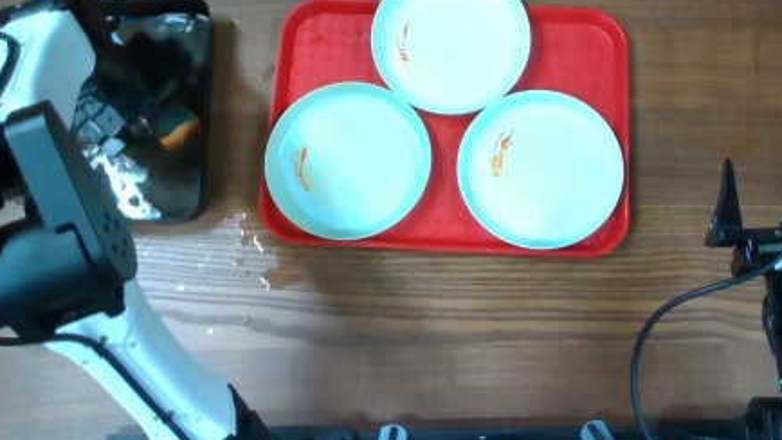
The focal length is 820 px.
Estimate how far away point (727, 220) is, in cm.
69.7
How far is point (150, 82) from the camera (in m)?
0.834
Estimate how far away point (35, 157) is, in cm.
49.3
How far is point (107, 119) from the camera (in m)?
0.842
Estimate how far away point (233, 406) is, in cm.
69.4
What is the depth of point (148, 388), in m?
0.598
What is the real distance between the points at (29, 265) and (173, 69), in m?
0.383
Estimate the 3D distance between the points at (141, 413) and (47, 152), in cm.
22.9
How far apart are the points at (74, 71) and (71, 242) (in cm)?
18.3
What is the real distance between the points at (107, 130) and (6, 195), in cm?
31.8
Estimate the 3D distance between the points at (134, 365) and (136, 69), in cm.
33.5
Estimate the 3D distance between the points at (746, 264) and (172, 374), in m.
0.472
